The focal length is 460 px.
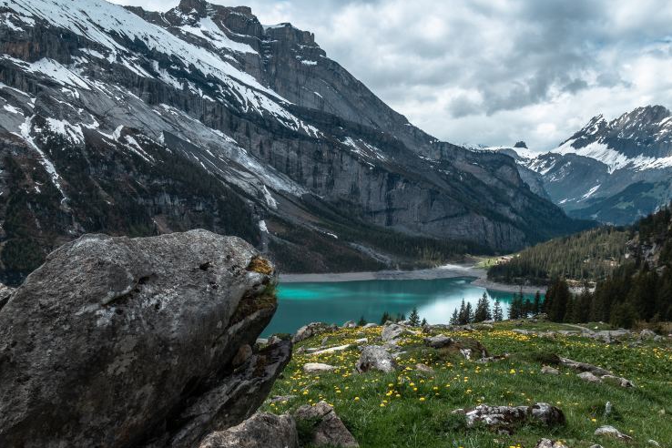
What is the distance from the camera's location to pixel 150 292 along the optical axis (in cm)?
923

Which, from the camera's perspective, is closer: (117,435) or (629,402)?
(117,435)

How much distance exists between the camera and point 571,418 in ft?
41.7

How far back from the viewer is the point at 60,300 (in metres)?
8.22

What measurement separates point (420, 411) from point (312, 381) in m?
6.24

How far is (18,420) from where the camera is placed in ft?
24.7

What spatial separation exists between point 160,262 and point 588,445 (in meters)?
10.7

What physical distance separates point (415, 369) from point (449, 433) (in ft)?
24.0

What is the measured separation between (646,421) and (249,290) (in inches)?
480

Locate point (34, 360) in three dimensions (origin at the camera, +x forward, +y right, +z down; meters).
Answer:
(7.77, -5.21, 2.36)

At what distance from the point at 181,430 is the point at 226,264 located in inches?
153

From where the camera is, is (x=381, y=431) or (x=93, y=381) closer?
(x=93, y=381)

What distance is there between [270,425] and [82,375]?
11.4 feet

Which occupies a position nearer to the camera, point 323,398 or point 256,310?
point 256,310

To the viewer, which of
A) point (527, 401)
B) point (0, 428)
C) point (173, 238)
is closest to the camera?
point (0, 428)

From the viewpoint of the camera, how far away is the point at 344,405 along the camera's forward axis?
13713 mm

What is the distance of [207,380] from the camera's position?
10.9m

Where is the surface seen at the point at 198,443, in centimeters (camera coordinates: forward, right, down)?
(962, -296, 472)

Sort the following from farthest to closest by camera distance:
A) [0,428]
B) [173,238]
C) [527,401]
[527,401]
[173,238]
[0,428]

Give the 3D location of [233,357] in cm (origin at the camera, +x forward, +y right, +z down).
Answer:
(1175, -267, 349)

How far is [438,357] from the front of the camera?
21.9 meters

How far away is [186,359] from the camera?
951 cm

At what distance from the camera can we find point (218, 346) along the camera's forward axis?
34.4 feet
